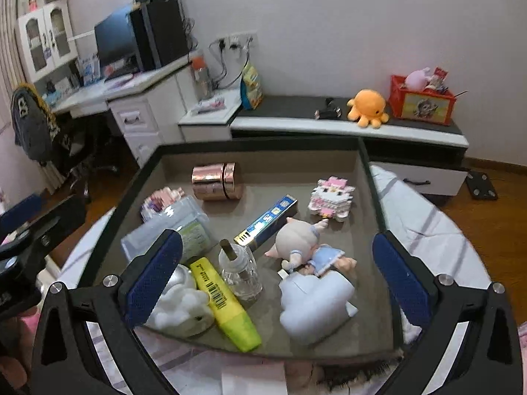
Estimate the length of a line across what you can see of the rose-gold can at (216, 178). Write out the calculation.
True span ≈ 4.3 cm
Opposite edges: (216, 163), (218, 199)
Span in pixels = √((218 - 216)² + (199 - 163)²) = 36 px
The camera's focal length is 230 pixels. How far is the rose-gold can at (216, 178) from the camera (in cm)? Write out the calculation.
Distance = focal length × true span / span in pixels = 230 × 4.3 / 36 = 27.5 cm
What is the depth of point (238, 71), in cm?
124.1
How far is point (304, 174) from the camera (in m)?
0.297
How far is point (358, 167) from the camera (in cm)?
26.7
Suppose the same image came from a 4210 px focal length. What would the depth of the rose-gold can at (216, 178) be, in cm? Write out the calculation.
Distance = focal length × true span / span in pixels = 4210 × 4.3 / 36 = 502.9 cm
